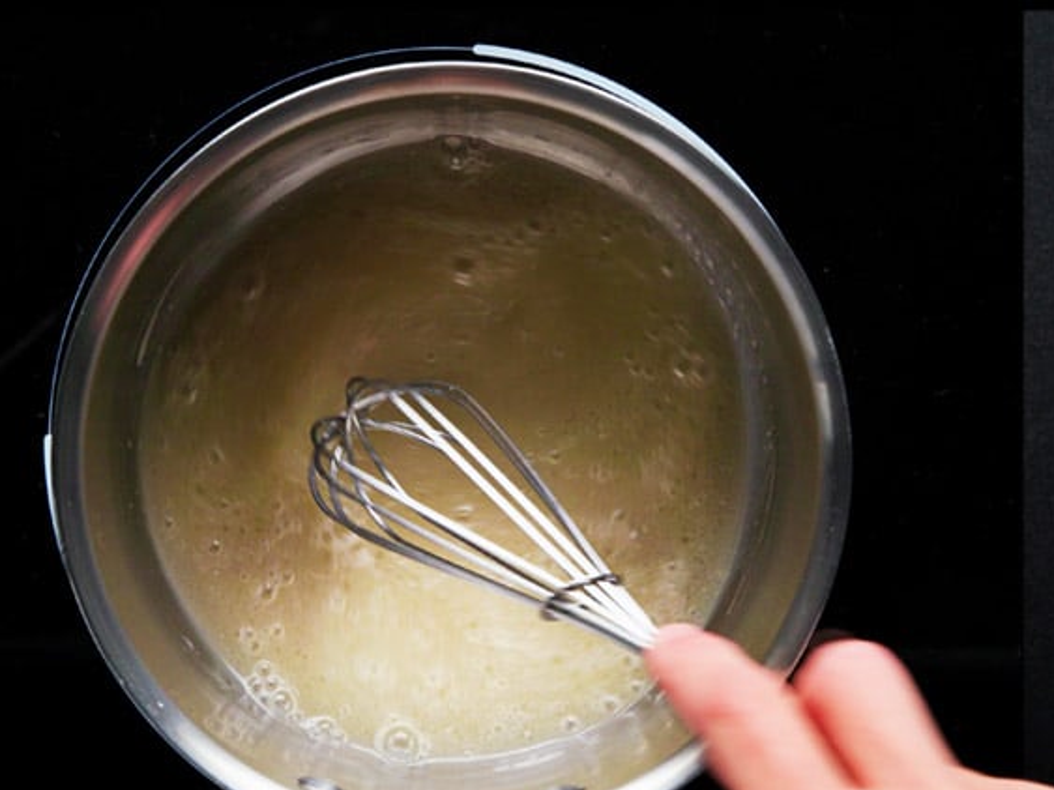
(1) Say how far the saucepan near [510, 315] is from the metal whisk near [444, 536].
Solution: approx. 5.3 centimeters
